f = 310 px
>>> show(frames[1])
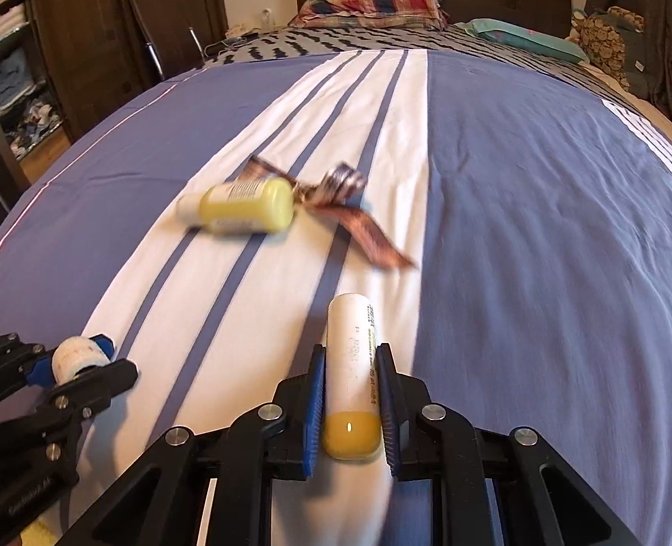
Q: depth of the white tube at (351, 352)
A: The depth is 109 mm.
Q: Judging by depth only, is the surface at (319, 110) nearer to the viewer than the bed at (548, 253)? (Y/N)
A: N
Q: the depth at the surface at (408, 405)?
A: That's 83 mm.
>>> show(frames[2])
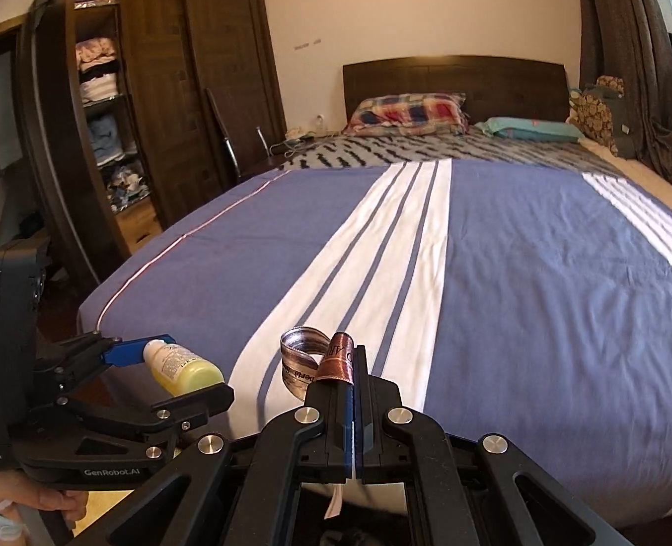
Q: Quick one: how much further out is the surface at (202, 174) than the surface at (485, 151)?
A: Something like 588 mm.
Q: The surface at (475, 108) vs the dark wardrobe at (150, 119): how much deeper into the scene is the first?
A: Roughly 340 mm.
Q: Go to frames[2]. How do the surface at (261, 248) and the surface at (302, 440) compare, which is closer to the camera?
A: Closer: the surface at (302, 440)
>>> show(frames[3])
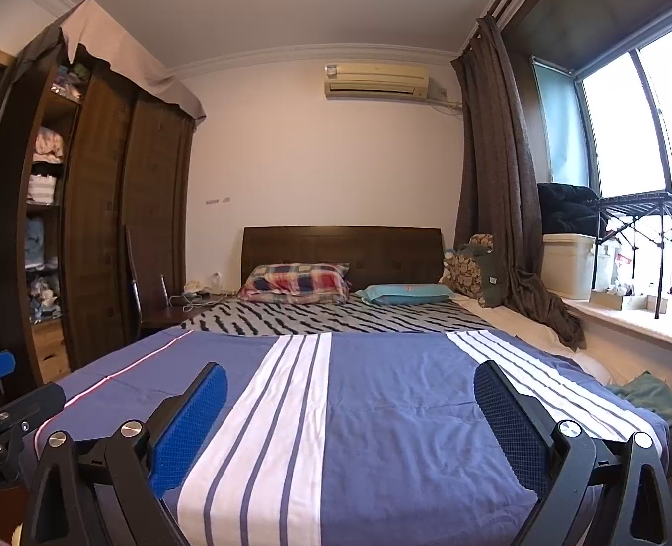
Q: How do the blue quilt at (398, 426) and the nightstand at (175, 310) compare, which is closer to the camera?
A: Should be the blue quilt.
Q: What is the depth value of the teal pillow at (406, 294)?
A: Maybe 1778 mm.
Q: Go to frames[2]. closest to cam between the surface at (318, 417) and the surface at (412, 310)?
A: The surface at (318, 417) is closest.
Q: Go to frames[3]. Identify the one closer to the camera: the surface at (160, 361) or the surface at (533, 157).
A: The surface at (160, 361) is closer.
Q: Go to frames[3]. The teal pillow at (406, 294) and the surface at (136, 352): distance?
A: roughly 1440 mm
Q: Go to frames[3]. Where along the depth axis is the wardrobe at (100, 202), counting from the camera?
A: That's 1329 mm.
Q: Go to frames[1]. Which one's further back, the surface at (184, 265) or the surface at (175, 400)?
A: Looks like the surface at (184, 265).
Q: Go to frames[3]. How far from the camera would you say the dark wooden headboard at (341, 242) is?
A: The dark wooden headboard at (341, 242) sits about 2188 mm away.
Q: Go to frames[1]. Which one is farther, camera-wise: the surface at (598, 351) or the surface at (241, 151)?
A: The surface at (241, 151), by depth.
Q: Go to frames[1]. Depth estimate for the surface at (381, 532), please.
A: Approximately 76 mm.
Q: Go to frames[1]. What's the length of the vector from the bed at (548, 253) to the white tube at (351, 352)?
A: They're about 130 mm apart.
